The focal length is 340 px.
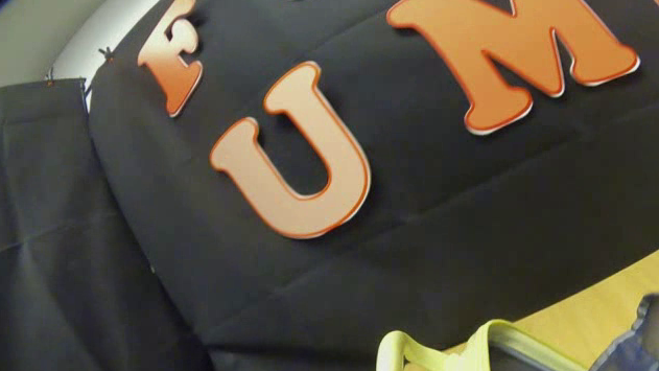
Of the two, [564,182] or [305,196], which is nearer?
[564,182]

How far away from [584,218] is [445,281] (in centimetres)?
31.1

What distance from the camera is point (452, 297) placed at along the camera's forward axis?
1.960ft

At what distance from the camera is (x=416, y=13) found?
0.515 meters

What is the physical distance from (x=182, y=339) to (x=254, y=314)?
21.3cm

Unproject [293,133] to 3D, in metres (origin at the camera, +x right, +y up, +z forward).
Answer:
(-0.070, 0.115, 0.634)

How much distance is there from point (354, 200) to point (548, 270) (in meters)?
0.410

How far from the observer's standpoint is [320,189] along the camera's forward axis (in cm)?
63.6

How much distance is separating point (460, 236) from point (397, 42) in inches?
16.55

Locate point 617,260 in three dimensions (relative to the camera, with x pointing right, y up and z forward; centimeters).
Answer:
(56.6, -13.6, 46.5)

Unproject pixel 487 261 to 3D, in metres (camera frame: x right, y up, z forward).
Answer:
(0.297, -0.156, 0.563)

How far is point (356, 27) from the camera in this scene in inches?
21.92

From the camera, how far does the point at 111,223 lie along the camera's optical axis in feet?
2.383

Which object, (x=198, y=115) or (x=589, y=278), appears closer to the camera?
(x=589, y=278)

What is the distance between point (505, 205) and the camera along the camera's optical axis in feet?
1.754

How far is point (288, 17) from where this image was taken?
60.0 centimetres

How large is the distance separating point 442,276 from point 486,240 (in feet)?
0.390

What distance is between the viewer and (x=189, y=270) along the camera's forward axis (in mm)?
736

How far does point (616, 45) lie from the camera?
398 mm

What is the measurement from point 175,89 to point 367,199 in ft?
1.810
